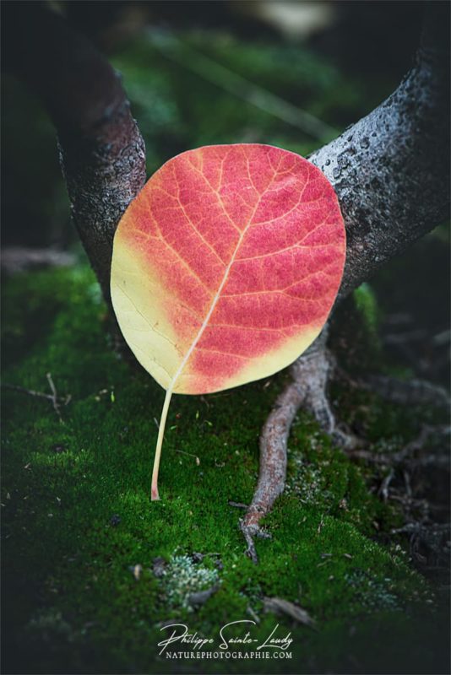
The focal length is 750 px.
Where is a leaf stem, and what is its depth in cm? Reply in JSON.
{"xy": [159, 445], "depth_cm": 17.9}
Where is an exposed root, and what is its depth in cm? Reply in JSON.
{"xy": [280, 428], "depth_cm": 20.7}
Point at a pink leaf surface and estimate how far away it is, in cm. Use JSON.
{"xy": [225, 266], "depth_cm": 18.0}
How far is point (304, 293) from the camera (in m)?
0.177
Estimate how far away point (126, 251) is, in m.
0.180
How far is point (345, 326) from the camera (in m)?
0.246
